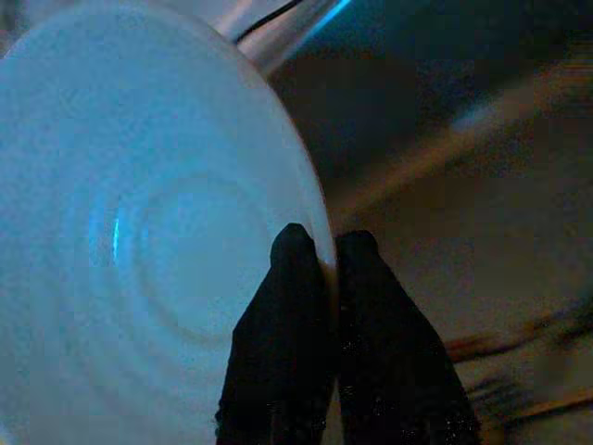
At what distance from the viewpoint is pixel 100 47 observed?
0.116 metres

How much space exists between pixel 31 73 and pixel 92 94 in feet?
0.060

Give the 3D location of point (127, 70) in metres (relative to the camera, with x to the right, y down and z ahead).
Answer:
(-0.056, -0.048, 0.123)

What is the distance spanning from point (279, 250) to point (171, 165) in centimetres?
7.7

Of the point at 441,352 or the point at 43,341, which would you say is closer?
the point at 441,352

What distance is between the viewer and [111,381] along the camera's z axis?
0.149m

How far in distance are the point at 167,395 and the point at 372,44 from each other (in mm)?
274

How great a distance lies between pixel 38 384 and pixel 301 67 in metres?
0.271

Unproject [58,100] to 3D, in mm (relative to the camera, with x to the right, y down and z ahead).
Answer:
(-86, -42, 133)

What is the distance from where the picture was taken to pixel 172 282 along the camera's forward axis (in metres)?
0.146

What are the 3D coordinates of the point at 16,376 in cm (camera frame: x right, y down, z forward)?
(-11.3, 6.5, 14.8)

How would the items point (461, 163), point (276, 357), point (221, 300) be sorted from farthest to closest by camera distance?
point (461, 163) → point (221, 300) → point (276, 357)

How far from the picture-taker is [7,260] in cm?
15.2

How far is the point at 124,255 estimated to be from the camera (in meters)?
0.155

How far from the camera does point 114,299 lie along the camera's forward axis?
0.155m

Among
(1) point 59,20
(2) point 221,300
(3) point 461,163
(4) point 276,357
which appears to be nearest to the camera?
(4) point 276,357

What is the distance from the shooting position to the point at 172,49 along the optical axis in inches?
4.13

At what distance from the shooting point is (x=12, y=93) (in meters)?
0.127

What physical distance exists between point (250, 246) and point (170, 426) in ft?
0.250

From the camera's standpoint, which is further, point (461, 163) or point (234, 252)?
point (461, 163)

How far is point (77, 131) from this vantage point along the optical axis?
14.1cm

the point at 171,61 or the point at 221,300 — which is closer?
the point at 171,61
